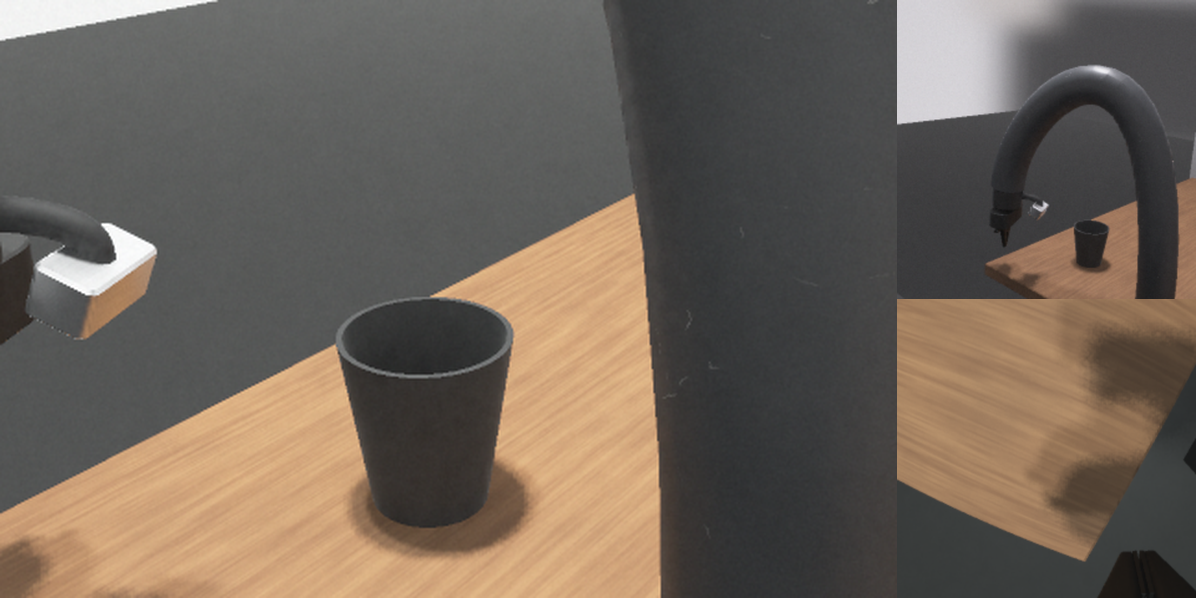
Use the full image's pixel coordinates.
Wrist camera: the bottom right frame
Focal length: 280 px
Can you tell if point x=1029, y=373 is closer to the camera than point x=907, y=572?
Yes.
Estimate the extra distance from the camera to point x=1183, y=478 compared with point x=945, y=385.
Point x=1183, y=478 is farther by 642 millimetres.
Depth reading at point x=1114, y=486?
I'd estimate 153 millimetres.
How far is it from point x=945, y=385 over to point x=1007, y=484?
Just about 67 millimetres.
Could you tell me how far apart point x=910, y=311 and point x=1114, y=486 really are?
About 157 millimetres, straight-line.
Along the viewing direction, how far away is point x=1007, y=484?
Approximately 162 millimetres.
